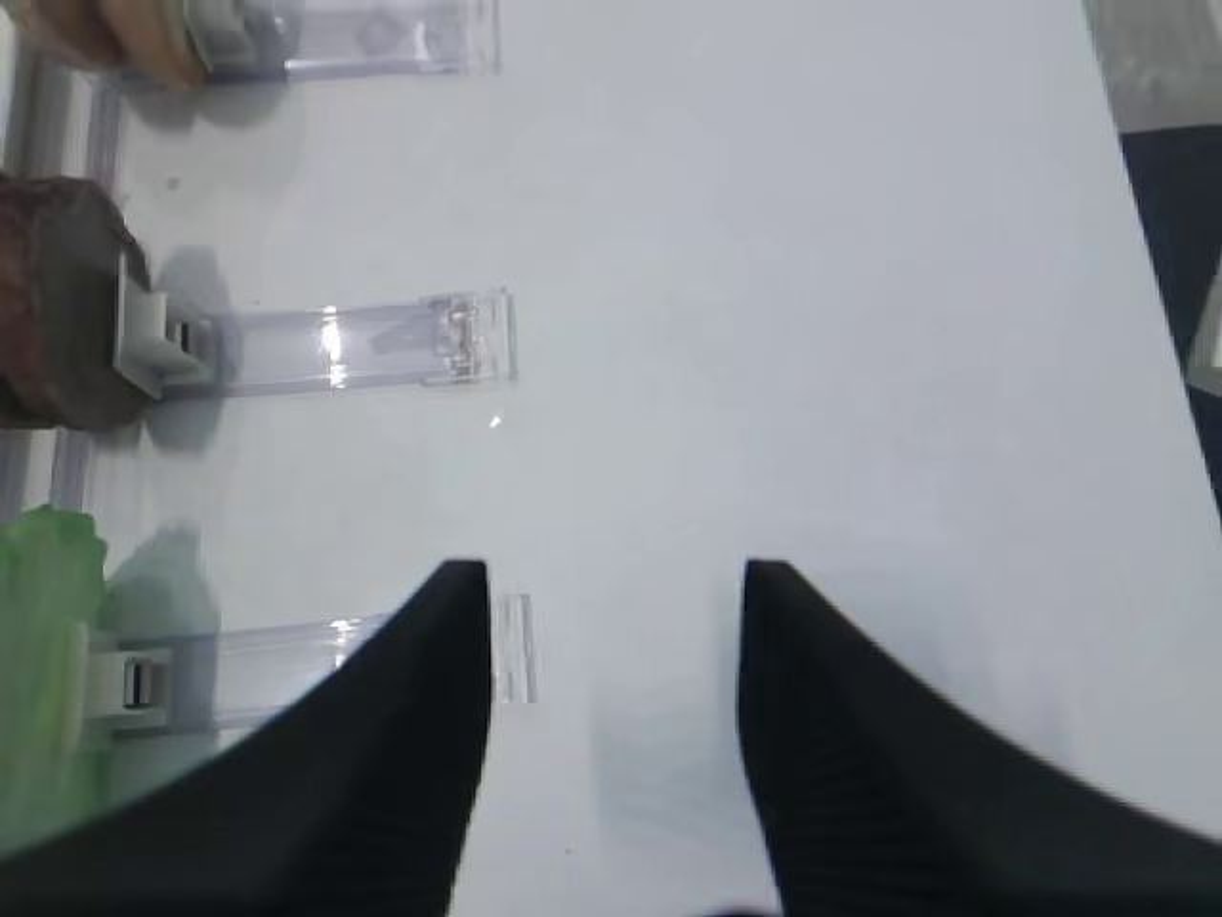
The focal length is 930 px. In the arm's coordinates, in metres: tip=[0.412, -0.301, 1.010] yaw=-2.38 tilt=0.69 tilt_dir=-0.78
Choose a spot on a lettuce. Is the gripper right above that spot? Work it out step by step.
Lettuce: pixel (44, 631)
Going straight down, the gripper lands at: (619, 694)
Offset right in the image ~ -0.170 m
Offset up in the image ~ 0.014 m
Image right, in the arm's axes = (cos(yaw), sin(yaw)) = (cos(-2.38), sin(-2.38)) = (-0.724, -0.690)
Image up, in the arm's axes = (-sin(yaw), cos(yaw)) = (0.690, -0.724)
Move = offset right * image right + offset up * image up = -0.170 * (-0.724, -0.690) + 0.014 * (0.690, -0.724) = (0.133, 0.107) m
New position = tip + move = (0.412, -0.301) + (0.133, 0.107) = (0.545, -0.194) m
Length of the move = sqrt(0.133**2 + 0.107**2) = 0.171 m
Lined up (within 0.02 m)? 0.171 >= 0.02, so no
